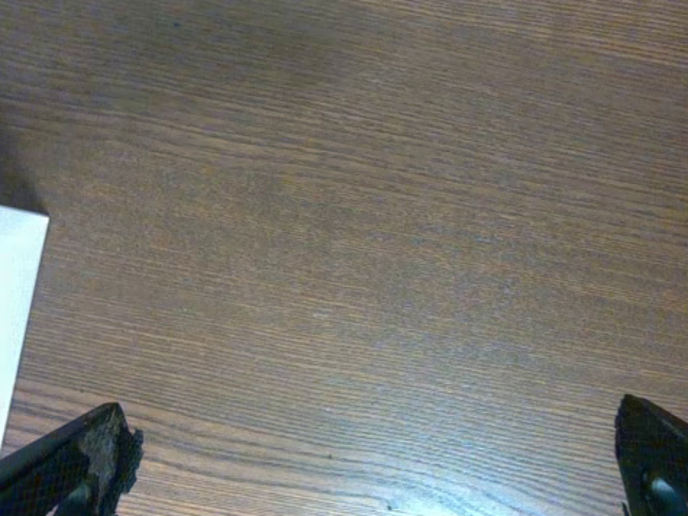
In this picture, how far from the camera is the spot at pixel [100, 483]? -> 8.5 centimeters
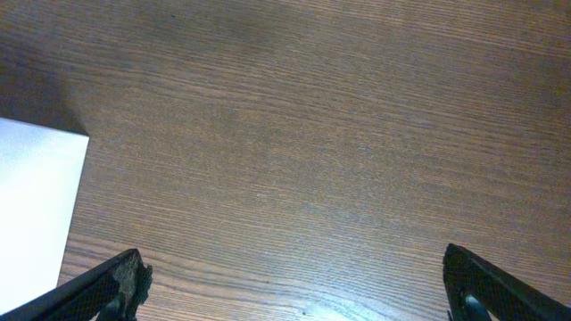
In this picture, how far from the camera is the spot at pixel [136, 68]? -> 26.3 centimeters
